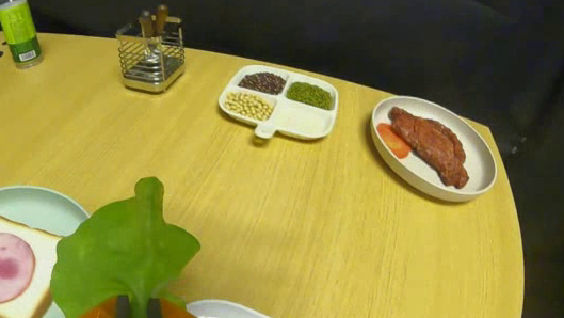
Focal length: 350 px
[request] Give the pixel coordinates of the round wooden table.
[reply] [359, 248]
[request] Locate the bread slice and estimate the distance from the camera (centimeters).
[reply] [30, 304], 19.8 cm
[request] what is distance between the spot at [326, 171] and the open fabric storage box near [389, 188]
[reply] I can't tell, because I don't see any open fabric storage box.
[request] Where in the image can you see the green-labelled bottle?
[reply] [17, 20]
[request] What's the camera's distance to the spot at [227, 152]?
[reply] 41.2 cm.
